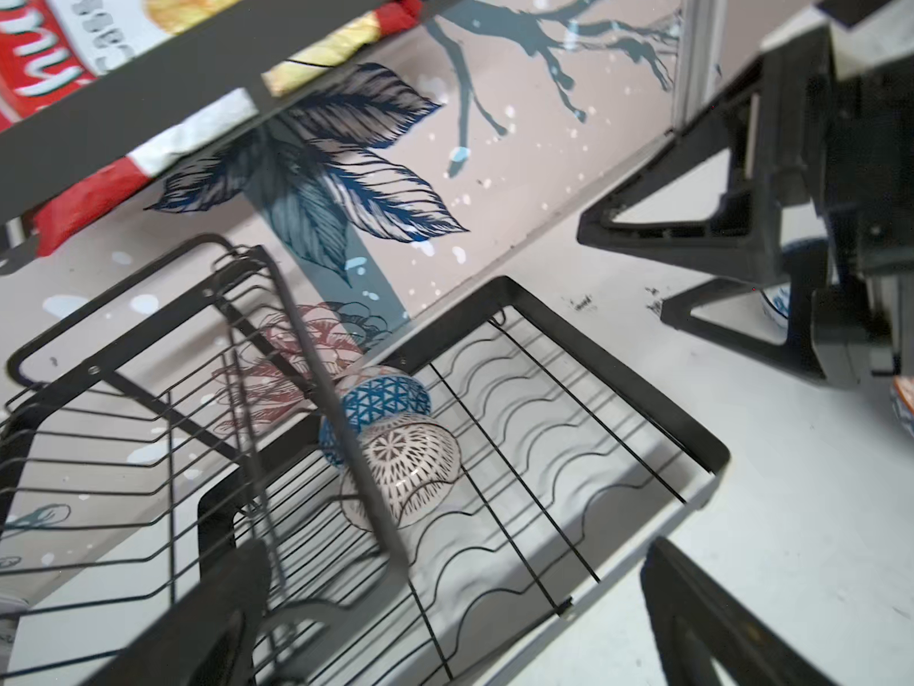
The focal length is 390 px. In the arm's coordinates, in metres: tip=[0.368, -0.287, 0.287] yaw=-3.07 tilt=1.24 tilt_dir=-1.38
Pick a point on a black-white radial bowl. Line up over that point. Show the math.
Black-white radial bowl: pixel (409, 449)
Going straight down, the gripper lands at: (568, 664)
Offset right in the picture: about -0.121 m
Offset up in the picture: about 0.163 m
Picture right, in the arm's axes = (cos(yaw), sin(yaw)) = (cos(-3.07), sin(-3.07)) = (-0.997, -0.072)
Picture up, in the arm's axes = (-sin(yaw), cos(yaw)) = (0.072, -0.997)
Move = offset right * picture right + offset up * picture up = -0.121 * (-0.997, -0.072) + 0.163 * (0.072, -0.997) = (0.132, -0.154) m
Target = tip + move = (0.368, -0.287) + (0.132, -0.154) = (0.500, -0.441) m
Length of the move = sqrt(0.132^2 + (-0.154)^2) = 0.203 m
Lined up to begin with (within 0.02 m)? 0.203 >= 0.02, so no
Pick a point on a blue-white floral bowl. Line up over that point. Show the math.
Blue-white floral bowl: pixel (391, 394)
Going straight down, the gripper lands at: (568, 664)
Offset right in the picture: about -0.116 m
Offset up in the picture: about 0.186 m
Picture right, in the arm's axes = (cos(yaw), sin(yaw)) = (cos(-3.07), sin(-3.07)) = (-0.997, -0.072)
Picture up, in the arm's axes = (-sin(yaw), cos(yaw)) = (0.072, -0.997)
Move = offset right * picture right + offset up * picture up = -0.116 * (-0.997, -0.072) + 0.186 * (0.072, -0.997) = (0.129, -0.177) m
Target = tip + move = (0.368, -0.287) + (0.129, -0.177) = (0.497, -0.464) m
Length of the move = sqrt(0.129^2 + (-0.177)^2) = 0.219 m
Lined up to begin with (within 0.02 m)? 0.219 >= 0.02, so no
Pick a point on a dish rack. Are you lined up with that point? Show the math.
Dish rack: pixel (592, 425)
Going straight down, the gripper lands at: (568, 664)
Offset right in the picture: about 0.060 m
Offset up in the picture: about 0.163 m
Picture right, in the arm's axes = (cos(yaw), sin(yaw)) = (cos(-3.07), sin(-3.07)) = (-0.997, -0.072)
Picture up, in the arm's axes = (-sin(yaw), cos(yaw)) = (0.072, -0.997)
Move = offset right * picture right + offset up * picture up = 0.060 * (-0.997, -0.072) + 0.163 * (0.072, -0.997) = (-0.048, -0.167) m
Target = tip + move = (0.368, -0.287) + (-0.048, -0.167) = (0.320, -0.454) m
Length of the move = sqrt((-0.048)^2 + (-0.167)^2) = 0.174 m
Lined up (within 0.02 m)? 0.174 >= 0.02, so no
